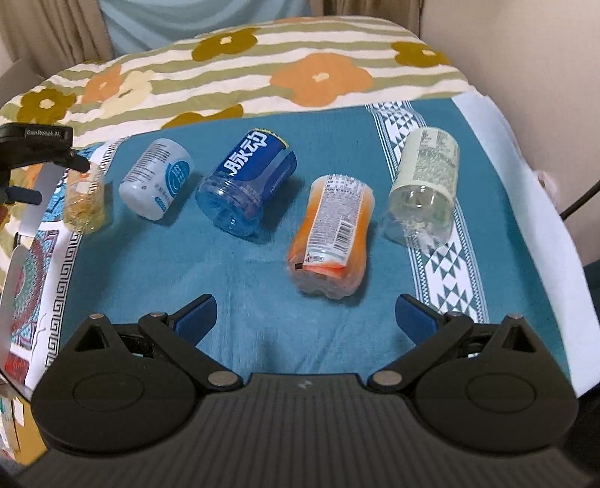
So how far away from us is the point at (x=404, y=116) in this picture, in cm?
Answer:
It's 34 centimetres away.
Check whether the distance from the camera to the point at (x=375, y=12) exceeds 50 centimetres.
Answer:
yes
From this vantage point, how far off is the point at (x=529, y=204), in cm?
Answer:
20 centimetres, roughly.
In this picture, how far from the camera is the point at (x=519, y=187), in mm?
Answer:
Roughly 221 millimetres.
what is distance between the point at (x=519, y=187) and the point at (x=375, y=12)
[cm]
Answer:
Around 133 centimetres, point to point.
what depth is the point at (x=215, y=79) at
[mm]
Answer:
Maybe 741 millimetres.
